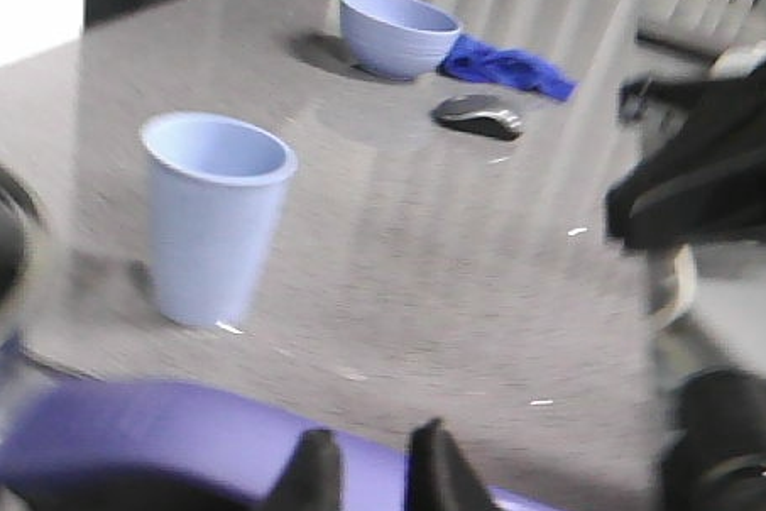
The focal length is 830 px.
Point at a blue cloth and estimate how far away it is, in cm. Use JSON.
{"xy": [509, 65], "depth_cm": 111.9}
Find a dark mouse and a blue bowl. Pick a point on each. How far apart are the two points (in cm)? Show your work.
Dark mouse: at (479, 115), depth ≈ 90.3 cm
Blue bowl: at (398, 31), depth ≈ 94.7 cm
Gap across the image ≈ 13.5 cm
Depth gap = 94.7 − 90.3 = 4.4 cm
Distance = √(gap across the image² + depth gap²) = √(13.5² + 4.4²) = 14.2 cm
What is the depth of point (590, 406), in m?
0.533
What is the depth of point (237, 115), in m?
0.792
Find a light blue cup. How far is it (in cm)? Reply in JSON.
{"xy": [210, 217], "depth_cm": 46.0}
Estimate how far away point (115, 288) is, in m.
0.509
